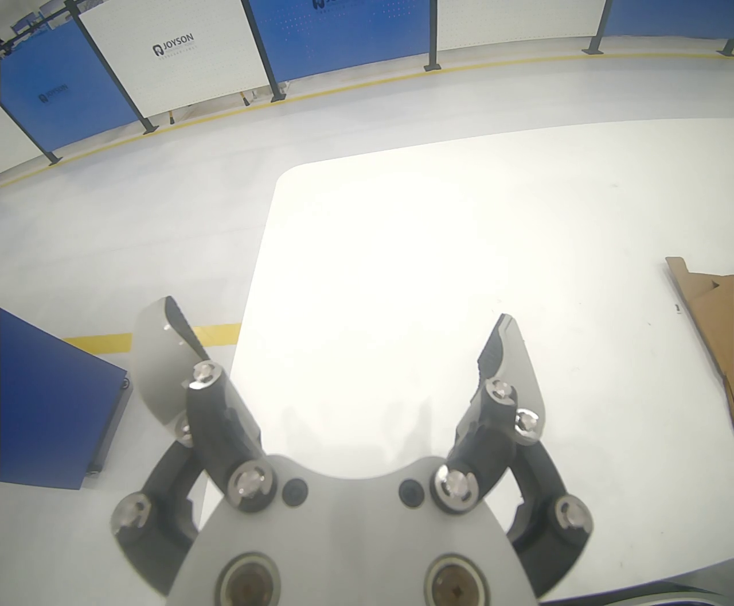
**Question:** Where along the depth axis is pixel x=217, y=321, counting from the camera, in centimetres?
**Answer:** 124 centimetres from the camera.

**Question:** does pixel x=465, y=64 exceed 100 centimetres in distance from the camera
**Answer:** Yes

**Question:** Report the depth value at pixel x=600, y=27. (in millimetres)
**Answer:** 2057 millimetres.

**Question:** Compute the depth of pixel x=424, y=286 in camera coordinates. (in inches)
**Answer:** The camera is 13 inches from pixel x=424, y=286.

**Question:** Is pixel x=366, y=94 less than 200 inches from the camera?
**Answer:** Yes

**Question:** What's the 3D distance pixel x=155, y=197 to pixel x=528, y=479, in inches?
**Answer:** Just about 104 inches.

